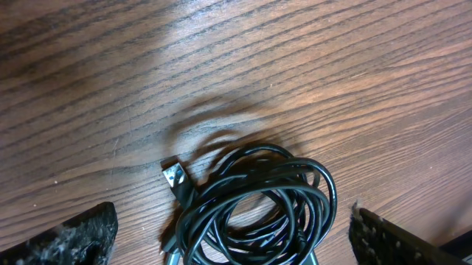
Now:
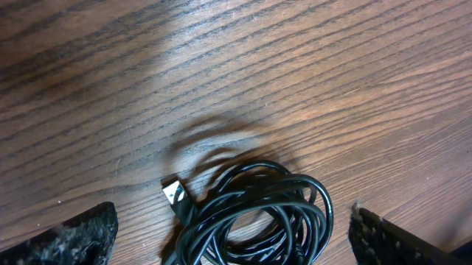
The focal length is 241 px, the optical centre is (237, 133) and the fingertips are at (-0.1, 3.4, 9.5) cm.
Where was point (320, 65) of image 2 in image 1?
[328, 44]
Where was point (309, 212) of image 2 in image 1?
[312, 196]
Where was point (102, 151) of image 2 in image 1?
[100, 130]
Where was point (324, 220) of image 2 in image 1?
[328, 205]
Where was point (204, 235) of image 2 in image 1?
[205, 219]
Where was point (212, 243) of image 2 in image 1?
[213, 227]
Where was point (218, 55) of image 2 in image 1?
[222, 30]
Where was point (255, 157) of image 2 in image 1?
[258, 140]
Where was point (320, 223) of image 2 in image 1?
[323, 208]
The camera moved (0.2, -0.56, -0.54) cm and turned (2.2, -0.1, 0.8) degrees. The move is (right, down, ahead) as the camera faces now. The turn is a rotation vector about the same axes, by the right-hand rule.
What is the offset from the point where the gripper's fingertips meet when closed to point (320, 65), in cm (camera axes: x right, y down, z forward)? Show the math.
Same point in image 1: (328, 44)
Lens distortion: small
With the camera's turn undone = (328, 44) rotated by (-2.2, 0.1, -0.8) degrees = (326, 53)
Disparity in y = 53 - 65 = -12 px
Pixels from centre = 53 - 133 = -80 px
Depth = (focal length × move down - pixels from centre × move ahead) / disparity = (241 × (-0.56) - (-80) × (-0.54)) / (-12) = (-134.96 - 43.2) / (-12) = -178.16 / (-12) = 14.8 cm
Right of the camera = (x - centre x) × depth / focal length = (320 - 237) × 14.8 / 241 = 5.1 cm
Down from the camera = (y - centre y) × depth / focal length = (65 - 133) × 14.8 / 241 = -4.2 cm
From the fingertips = (right, down, depth) - fingertips = (5.1, -4.2, 14.8) - (-0.1, 3.4, 9.5) = (5.2, -7.6, 5.3) cm
Is that point where the fingertips would close? no
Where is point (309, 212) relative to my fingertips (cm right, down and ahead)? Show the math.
Same point in image 1: (312, 196)
Lens distortion: small
With the camera's turn undone = (312, 196) rotated by (-2.2, 0.1, -0.8) degrees = (314, 205)
Disparity in y = 205 - 212 = -7 px, too small to triangulate
Estimated depth ≈ 14.9 cm
Right of the camera = (x - centre x) × depth / focal length = (309 - 237) × 14.9 / 241 = 4.5 cm
Down from the camera = (y - centre y) × depth / focal length = (212 - 133) × 14.9 / 241 = 4.9 cm
From the fingertips = (right, down, depth) - fingertips = (4.5, 4.9, 14.9) - (-0.1, 3.4, 9.5) = (4.6, 1.5, 5.4) cm
Is that point where the fingertips would close? no
